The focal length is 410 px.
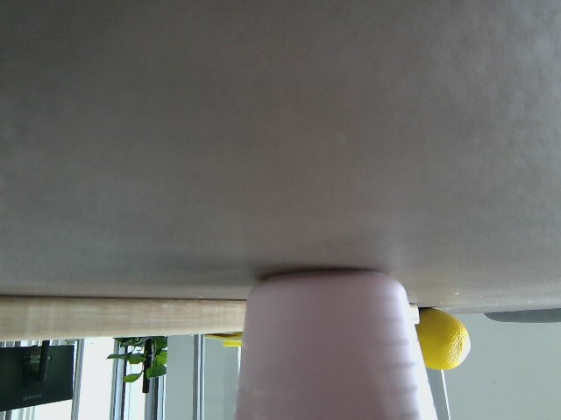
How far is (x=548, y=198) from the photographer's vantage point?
0.213 feet

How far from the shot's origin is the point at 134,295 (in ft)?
0.60

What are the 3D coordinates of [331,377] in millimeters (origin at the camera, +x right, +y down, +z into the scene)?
(14, 47, 113)

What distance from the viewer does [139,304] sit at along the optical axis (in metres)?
0.20

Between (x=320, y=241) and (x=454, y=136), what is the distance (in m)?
0.05

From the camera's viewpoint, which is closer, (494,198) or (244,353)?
(494,198)

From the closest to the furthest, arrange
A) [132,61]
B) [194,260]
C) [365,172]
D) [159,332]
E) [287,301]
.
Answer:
[132,61] → [365,172] → [194,260] → [287,301] → [159,332]

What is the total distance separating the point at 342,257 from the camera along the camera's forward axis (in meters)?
0.11

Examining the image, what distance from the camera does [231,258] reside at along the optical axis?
10.5 cm

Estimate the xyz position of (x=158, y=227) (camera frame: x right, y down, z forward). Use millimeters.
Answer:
(-22, 3, 72)

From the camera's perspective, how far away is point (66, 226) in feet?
0.23

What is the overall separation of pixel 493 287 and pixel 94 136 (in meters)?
0.24

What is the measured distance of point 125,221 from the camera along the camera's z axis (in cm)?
6.8

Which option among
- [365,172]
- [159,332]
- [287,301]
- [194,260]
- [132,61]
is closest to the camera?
[132,61]

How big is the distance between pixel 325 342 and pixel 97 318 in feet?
0.38

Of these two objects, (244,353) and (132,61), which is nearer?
(132,61)

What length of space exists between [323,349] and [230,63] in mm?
102

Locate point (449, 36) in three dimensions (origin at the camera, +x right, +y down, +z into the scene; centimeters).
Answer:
(1.1, -1.2, 2.8)

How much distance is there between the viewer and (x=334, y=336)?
11.8cm

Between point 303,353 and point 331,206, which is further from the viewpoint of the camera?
point 303,353

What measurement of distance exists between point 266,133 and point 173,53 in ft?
0.04

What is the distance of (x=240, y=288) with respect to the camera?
0.574ft

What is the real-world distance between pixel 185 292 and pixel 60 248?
0.331 ft
